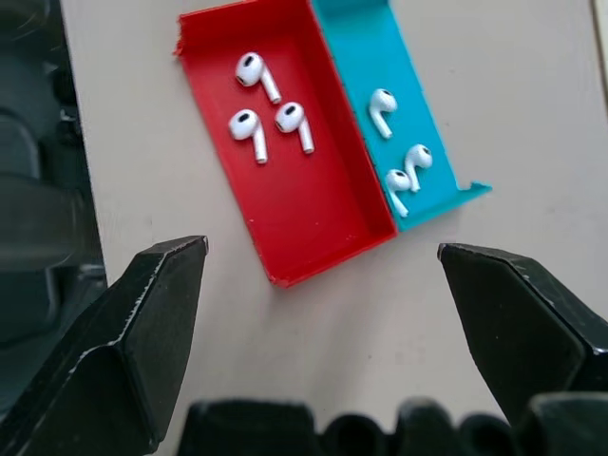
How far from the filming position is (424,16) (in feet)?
0.842

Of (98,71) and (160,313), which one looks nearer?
(160,313)

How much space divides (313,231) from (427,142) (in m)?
0.098

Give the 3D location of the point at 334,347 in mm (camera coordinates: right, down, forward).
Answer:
(21, 72, 226)

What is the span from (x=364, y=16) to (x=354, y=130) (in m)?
0.092

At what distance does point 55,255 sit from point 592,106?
0.499 metres

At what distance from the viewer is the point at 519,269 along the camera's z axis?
72 mm

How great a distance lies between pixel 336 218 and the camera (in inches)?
9.06

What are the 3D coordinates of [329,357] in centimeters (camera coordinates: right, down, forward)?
(1.8, 7.7, 22.4)

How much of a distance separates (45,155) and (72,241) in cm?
63.6

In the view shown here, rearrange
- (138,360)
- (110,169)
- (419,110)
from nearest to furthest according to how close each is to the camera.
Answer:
1. (138,360)
2. (110,169)
3. (419,110)

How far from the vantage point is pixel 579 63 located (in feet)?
0.974

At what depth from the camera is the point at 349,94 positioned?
0.206 meters

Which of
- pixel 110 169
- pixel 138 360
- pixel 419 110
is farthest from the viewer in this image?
pixel 419 110

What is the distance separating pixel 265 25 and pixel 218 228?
0.394 feet

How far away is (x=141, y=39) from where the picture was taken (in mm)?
209

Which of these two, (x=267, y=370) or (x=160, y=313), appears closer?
(x=160, y=313)

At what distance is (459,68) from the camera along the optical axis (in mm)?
262

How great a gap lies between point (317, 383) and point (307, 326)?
0.112 feet

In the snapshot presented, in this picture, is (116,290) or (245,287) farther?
(245,287)

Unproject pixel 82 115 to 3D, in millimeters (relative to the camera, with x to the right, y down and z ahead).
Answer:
(-115, -59, 199)

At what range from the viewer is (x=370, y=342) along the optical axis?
0.232m

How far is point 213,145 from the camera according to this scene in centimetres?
21.6
